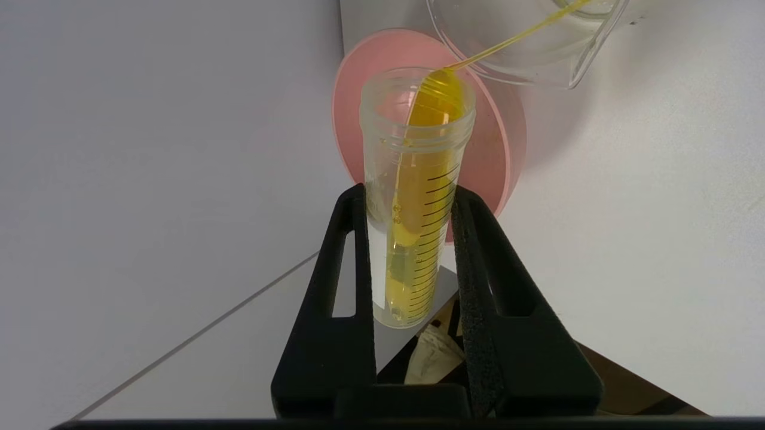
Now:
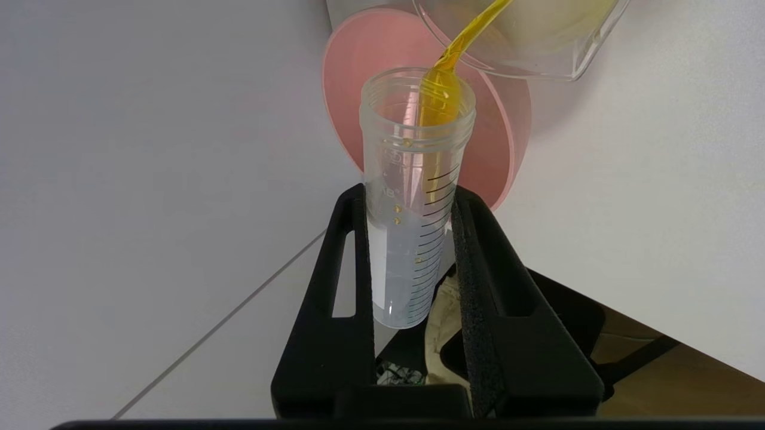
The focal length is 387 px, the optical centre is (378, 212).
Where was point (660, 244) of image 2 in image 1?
[645, 278]
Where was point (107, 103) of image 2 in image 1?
[130, 93]
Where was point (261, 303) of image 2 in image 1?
[245, 318]
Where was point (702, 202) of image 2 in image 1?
[684, 235]
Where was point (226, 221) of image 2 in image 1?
[223, 227]
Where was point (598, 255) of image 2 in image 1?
[585, 289]
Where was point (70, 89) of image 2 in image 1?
[98, 75]
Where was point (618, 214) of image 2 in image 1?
[605, 246]
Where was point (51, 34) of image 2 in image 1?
[91, 22]
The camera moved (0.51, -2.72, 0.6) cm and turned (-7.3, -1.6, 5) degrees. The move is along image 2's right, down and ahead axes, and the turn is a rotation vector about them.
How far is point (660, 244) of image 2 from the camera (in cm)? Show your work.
Match in image 1: (645, 278)
Lens distortion: small
Corrected for the turn = (645, 278) rotated by (7.3, 1.6, -5) degrees = (661, 205)
Parallax in y = 205 - 244 = -39 px
Pixels from centre = 205 - 212 = -7 px
Depth = (focal length * move down - pixels from centre * move ahead) / parallax = (387 * (-2.72) - (-7) * 0.6) / (-39) = (-1052.64 - (-4.2)) / (-39) = -1048.44 / (-39) = 26.9 cm
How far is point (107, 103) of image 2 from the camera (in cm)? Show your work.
Match in image 1: (130, 93)
Lens distortion: small
Corrected for the turn = (130, 93) rotated by (7.3, 1.6, -5) degrees = (123, 62)
Parallax in y = 62 - 103 = -41 px
Pixels from centre = 62 - 212 = -150 px
Depth = (focal length * move down - pixels from centre * move ahead) / parallax = (387 * (-2.72) - (-150) * 0.6) / (-41) = (-1052.64 - (-90)) / (-41) = -962.64 / (-41) = 23.5 cm
